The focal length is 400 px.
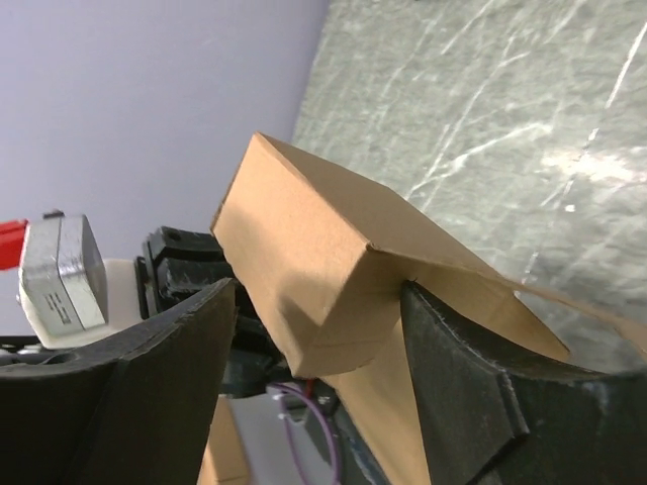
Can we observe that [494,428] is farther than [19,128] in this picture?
No

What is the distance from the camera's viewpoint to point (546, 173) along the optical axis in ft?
1.05

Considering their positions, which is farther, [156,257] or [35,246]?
[156,257]

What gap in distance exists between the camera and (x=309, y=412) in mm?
572

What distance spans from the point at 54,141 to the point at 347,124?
1.435ft

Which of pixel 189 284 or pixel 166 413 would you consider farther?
pixel 189 284

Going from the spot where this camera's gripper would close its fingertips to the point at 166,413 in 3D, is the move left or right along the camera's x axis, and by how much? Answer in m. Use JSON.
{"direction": "left", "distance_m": 0.032}

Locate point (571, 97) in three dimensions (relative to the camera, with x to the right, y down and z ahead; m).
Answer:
(0.190, -0.112, 0.310)

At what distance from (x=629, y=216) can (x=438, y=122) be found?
0.696 feet

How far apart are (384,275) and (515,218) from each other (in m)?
0.25

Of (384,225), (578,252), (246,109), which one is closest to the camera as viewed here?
(384,225)

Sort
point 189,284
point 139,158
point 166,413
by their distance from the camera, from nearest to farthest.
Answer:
point 166,413 → point 189,284 → point 139,158

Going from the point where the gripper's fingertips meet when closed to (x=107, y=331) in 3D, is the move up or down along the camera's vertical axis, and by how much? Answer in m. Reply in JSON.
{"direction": "down", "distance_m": 0.024}

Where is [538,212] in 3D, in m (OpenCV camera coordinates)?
(0.170, -0.023, 0.324)

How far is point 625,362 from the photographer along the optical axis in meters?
0.26

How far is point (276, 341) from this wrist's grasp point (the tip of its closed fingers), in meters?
0.03

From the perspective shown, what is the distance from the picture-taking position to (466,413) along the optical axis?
0.08m

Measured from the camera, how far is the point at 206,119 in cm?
67.5

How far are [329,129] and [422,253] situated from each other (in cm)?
50.6

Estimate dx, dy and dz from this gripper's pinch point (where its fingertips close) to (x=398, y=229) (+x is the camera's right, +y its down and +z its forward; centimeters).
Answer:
(3.2, -2.3, 1.0)

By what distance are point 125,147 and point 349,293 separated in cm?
62.9

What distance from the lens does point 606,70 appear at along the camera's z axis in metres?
0.29

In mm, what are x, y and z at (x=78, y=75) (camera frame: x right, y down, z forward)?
(-367, -240, 571)

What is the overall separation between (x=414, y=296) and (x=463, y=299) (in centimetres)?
6.0

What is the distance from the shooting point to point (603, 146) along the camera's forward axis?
0.945 ft

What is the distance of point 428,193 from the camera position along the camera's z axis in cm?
42.8

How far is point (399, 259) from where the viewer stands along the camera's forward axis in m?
0.13
